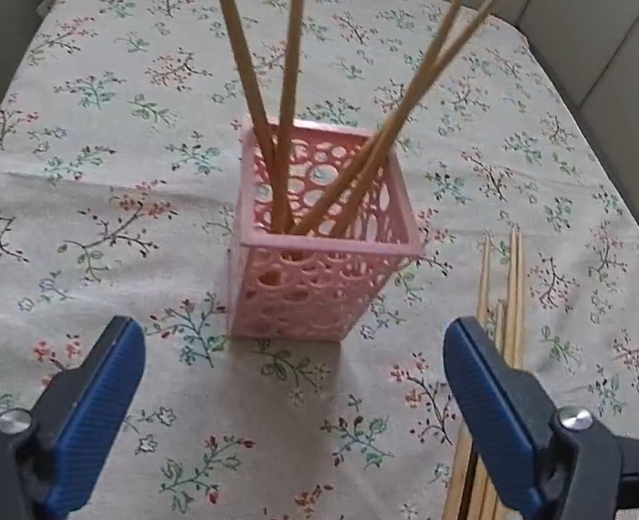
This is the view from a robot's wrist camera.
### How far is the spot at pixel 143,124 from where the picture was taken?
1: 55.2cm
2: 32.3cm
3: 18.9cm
2

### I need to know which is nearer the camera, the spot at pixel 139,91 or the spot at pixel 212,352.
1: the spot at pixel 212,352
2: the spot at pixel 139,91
1

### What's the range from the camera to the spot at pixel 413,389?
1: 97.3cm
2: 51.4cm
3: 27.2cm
3

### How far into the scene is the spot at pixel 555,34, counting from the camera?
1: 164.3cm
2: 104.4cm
2

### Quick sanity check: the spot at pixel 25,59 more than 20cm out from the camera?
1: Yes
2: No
1

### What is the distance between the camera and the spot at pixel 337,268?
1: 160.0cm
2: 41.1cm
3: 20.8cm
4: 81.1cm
3

